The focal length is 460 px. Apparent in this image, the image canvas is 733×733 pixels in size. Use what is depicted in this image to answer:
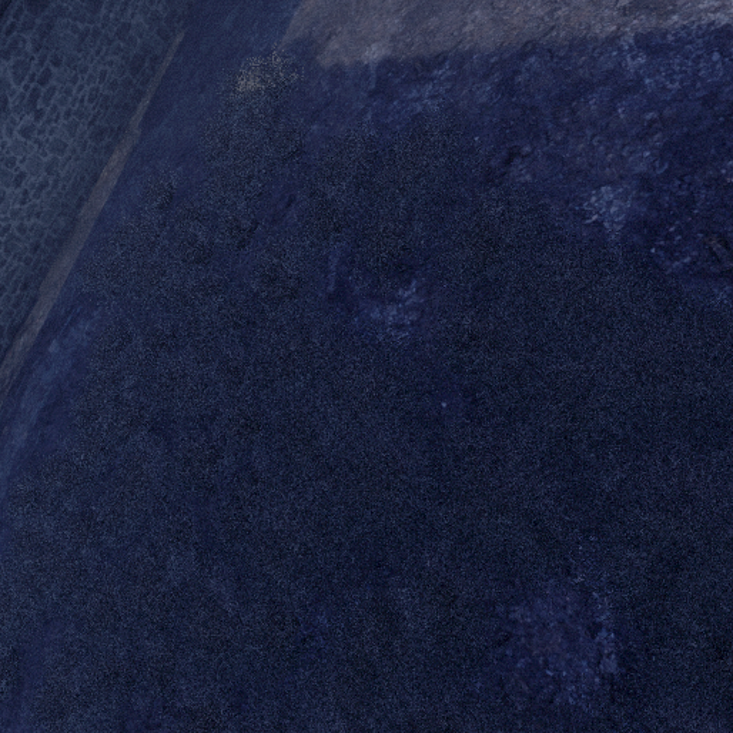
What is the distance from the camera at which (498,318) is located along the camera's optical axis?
443 cm

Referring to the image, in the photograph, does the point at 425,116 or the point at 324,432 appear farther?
the point at 425,116

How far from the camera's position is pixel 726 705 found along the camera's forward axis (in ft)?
10.0

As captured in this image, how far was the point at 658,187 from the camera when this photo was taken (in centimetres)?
428

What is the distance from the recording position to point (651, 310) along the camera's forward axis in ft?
12.4

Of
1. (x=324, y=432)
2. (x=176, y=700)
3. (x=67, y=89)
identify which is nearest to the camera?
(x=324, y=432)

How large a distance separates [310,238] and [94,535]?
530 cm

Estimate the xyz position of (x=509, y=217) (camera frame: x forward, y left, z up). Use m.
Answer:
(4.64, -1.48, 1.55)

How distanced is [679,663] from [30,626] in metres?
8.05

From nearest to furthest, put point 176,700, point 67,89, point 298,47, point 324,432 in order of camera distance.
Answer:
point 324,432 < point 176,700 < point 298,47 < point 67,89

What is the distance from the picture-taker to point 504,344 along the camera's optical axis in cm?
428

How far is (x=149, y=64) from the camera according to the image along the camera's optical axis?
10618mm

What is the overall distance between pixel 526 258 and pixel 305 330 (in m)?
2.68

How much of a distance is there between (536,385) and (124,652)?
5.87 meters

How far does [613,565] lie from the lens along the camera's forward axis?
3.51 meters

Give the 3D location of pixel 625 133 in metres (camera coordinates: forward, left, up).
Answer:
(4.59, -2.67, 2.41)

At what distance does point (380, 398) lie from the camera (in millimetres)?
4831

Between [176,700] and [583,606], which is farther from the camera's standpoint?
[176,700]

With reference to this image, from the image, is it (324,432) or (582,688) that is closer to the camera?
(582,688)

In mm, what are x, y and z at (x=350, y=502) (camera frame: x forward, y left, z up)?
(4503, 160, -1311)

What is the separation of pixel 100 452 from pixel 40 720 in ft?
10.7

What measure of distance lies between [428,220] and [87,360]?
270 inches

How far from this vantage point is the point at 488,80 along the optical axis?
5.67m
